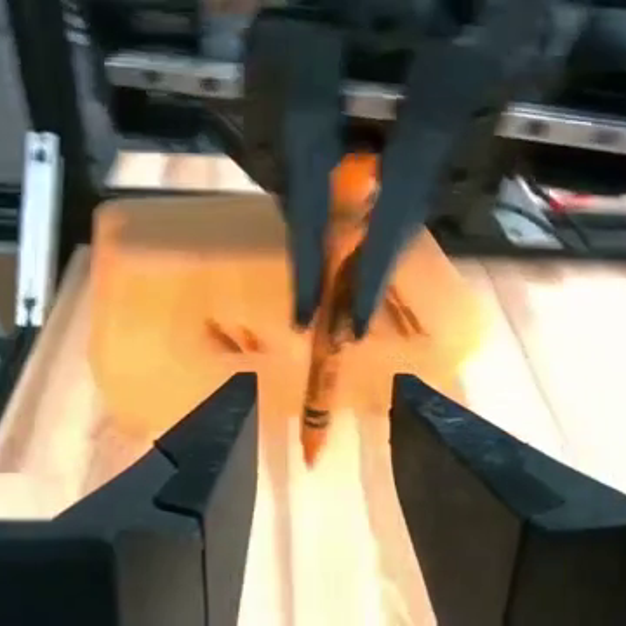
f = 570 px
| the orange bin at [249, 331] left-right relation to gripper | Left. |
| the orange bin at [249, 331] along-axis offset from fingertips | 306 millimetres. |
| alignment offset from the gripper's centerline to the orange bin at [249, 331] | 36 millimetres to the left; 113 millimetres down. |
